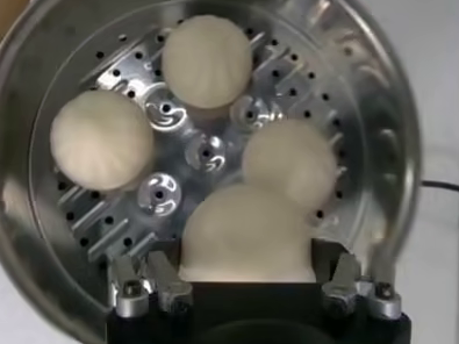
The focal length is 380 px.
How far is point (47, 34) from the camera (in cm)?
27.8
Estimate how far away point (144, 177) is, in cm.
30.3
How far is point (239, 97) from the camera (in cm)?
32.8
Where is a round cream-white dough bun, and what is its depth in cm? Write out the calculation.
Location: (206, 56)
Opposite edges: (206, 15), (206, 108)
Span in the image = 108 - 15 = 93 px
Real span ~ 7.4 cm
Distance = focal length * real span / span in the image = 380 * 7.4 / 93 = 30.2 cm
